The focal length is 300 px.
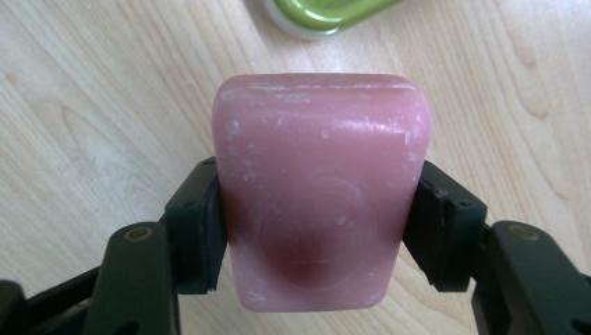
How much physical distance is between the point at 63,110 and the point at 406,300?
216mm

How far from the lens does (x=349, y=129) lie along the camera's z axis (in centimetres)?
6.4

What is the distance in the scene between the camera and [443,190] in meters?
0.075

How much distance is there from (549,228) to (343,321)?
14.4 centimetres

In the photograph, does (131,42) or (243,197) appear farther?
(131,42)

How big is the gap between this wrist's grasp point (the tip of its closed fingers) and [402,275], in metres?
0.111

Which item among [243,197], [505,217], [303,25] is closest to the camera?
[243,197]

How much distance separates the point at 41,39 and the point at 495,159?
236 millimetres

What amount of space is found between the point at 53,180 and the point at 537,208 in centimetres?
27.2

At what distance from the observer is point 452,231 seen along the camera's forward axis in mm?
69

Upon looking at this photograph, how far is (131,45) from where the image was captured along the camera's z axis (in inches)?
5.36

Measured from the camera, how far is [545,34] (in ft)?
0.520

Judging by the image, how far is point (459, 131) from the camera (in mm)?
166

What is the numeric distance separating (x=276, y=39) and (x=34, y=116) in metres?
0.118

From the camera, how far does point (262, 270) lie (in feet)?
0.275

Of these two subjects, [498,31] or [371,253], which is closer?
[371,253]

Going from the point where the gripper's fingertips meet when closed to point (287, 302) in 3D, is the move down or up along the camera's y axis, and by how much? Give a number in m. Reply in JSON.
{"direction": "down", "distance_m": 0.033}

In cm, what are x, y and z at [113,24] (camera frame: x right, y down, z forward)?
(-8.0, -6.3, 13.3)

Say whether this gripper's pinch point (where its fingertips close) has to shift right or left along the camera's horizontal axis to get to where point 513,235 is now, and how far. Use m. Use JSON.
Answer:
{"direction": "right", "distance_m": 0.040}

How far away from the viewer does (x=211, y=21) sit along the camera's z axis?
13.7 cm

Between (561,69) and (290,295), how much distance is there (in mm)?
188

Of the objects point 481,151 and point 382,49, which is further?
point 481,151

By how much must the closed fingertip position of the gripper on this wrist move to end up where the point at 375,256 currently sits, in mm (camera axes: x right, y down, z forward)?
(13, 18, -29)

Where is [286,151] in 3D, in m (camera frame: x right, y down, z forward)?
(-0.002, -0.003, 0.066)

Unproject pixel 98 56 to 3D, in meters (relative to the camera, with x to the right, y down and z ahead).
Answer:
(-0.089, -0.050, 0.136)

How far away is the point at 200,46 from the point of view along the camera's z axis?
0.458ft

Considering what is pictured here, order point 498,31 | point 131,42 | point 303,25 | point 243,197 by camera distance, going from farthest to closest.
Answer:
point 498,31 → point 131,42 → point 303,25 → point 243,197
